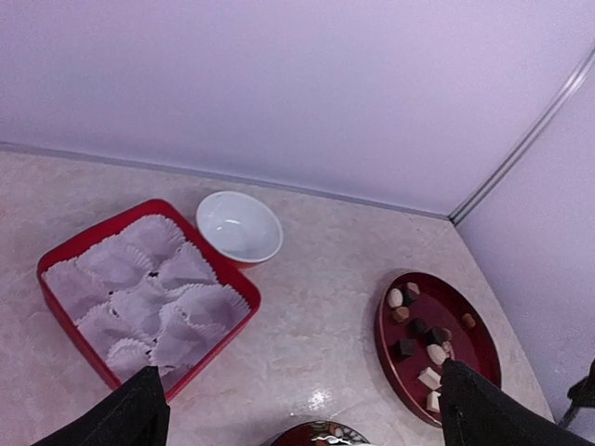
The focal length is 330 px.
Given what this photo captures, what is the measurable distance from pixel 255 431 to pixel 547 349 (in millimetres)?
758

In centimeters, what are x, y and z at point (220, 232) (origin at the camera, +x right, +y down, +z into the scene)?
(-10.4, 1.2, 43.3)

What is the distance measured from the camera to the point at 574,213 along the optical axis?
611 mm

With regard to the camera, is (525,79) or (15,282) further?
(525,79)

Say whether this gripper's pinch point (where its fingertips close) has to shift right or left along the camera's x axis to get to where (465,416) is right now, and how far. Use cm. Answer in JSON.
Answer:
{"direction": "right", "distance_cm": 4.7}

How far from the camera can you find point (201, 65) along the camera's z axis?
0.417m

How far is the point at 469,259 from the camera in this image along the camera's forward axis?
77.4cm

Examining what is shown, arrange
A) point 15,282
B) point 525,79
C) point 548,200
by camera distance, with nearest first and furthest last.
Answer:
point 15,282
point 525,79
point 548,200

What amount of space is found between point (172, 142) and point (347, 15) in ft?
1.109

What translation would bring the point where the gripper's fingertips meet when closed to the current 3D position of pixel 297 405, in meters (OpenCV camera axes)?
(-0.002, 0.158, 0.244)

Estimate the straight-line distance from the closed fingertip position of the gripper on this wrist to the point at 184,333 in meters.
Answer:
0.257

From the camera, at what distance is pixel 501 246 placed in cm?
79.2

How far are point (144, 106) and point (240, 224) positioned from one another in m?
0.234

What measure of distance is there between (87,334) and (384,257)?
503 millimetres

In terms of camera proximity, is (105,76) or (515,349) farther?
(515,349)

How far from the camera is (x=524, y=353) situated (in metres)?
0.675

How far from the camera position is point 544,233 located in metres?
0.681

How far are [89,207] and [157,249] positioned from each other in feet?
0.404

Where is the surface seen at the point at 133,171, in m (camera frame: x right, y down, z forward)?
(-0.254, -0.081, 0.460)

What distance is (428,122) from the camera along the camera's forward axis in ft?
2.001

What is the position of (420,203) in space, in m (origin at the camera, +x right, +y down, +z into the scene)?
(0.320, -0.054, 0.820)

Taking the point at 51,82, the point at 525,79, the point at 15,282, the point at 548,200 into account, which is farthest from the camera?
the point at 548,200

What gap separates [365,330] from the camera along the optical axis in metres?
0.461

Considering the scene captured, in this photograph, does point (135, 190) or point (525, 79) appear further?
point (525, 79)

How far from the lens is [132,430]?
0.071 meters

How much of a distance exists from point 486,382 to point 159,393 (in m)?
0.099

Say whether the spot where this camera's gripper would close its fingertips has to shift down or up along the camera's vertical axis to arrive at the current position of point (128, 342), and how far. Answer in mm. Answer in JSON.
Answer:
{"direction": "down", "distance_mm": 65}
